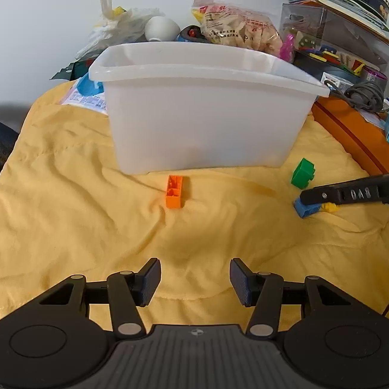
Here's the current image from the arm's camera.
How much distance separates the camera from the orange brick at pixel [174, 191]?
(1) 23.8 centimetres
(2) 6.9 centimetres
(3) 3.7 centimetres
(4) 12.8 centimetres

1

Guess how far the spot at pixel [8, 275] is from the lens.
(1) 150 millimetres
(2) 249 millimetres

1

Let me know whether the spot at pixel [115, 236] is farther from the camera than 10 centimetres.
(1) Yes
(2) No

1

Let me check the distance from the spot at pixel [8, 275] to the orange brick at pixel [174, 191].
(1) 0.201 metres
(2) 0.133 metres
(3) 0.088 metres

1

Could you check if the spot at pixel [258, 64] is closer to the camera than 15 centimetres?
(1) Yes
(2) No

2

